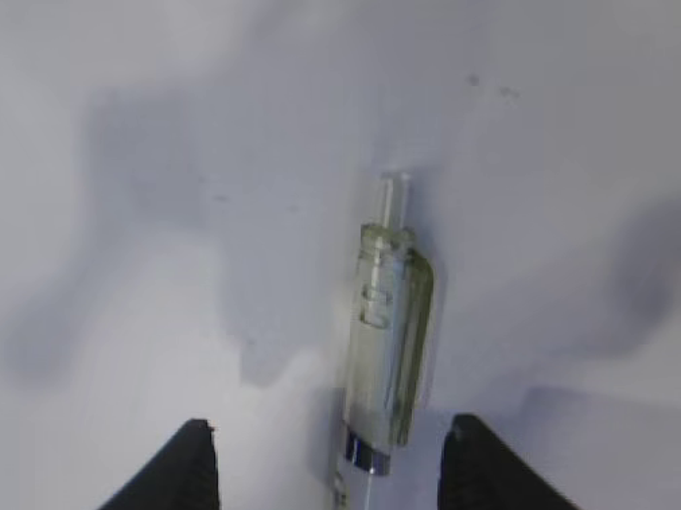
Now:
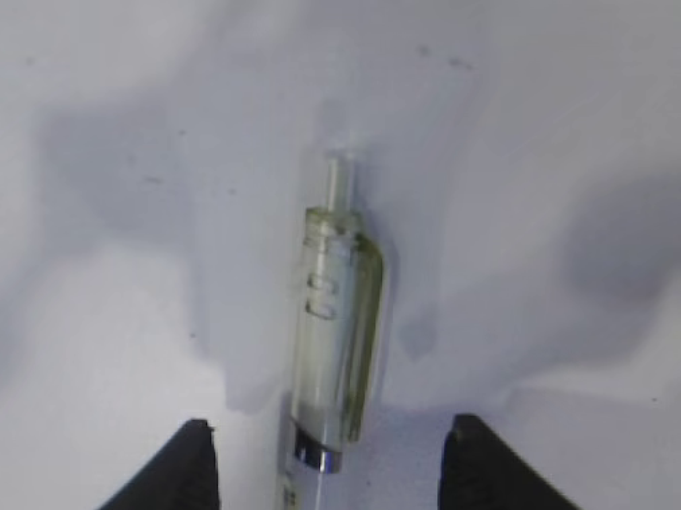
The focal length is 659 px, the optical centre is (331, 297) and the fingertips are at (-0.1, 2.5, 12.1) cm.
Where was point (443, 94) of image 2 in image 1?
[490, 120]
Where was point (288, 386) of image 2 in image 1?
[342, 391]
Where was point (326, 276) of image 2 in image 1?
[380, 288]
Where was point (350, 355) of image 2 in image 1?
[400, 362]
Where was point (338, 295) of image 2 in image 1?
[391, 305]
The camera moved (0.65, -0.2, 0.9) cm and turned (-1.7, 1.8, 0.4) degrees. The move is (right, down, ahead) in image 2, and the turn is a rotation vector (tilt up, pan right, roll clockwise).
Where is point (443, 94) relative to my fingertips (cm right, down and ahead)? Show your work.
Same point in image 1: (490, 120)
Lens distortion: small
Corrected for the turn = (490, 120) rotated by (1.7, -1.8, -0.4) degrees = (468, 99)
Shift in x = 468 - 443 = 25 px
Pixels from centre = 468 - 331 = 137 px
Depth = (focal length · move right - pixels from centre · move ahead) / shift = (659 · 0.65 - 137 · 0.9) / 25 = (428.35 - 123.3) / 25 = 305.05 / 25 = 12.2 cm
Right of the camera = (x - centre x) · depth / focal length = (443 - 331) · 12.2 / 659 = 2.1 cm
Down from the camera = (y - centre y) · depth / focal length = (94 - 297) · 12.2 / 659 = -3.8 cm
Offset = (right, down, depth) - fingertips = (2.1, -3.8, 12.2) - (-0.1, 2.5, 12.1) = (2.2, -6.3, 0.1) cm
Is that point where the fingertips would close? no
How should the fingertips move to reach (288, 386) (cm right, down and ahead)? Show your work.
Same point in image 1: (342, 391)
Lens distortion: small
Corrected for the turn = (342, 391) rotated by (1.7, -1.8, -0.4) degrees = (322, 371)
Shift in x = 322 - 288 = 34 px
Pixels from centre = 322 - 331 = -9 px
Depth = (focal length · move right - pixels from centre · move ahead) / shift = (659 · 0.65 - (-9) · 0.9) / 34 = (428.35 - (-8.1)) / 34 = 436.45 / 34 = 12.8 cm
Right of the camera = (x - centre x) · depth / focal length = (288 - 331) · 12.8 / 659 = -0.8 cm
Down from the camera = (y - centre y) · depth / focal length = (386 - 297) · 12.8 / 659 = 1.7 cm
Offset = (right, down, depth) - fingertips = (-0.8, 1.7, 12.8) - (-0.1, 2.5, 12.1) = (-0.7, -0.8, 0.7) cm
Is that point where the fingertips would close? maybe
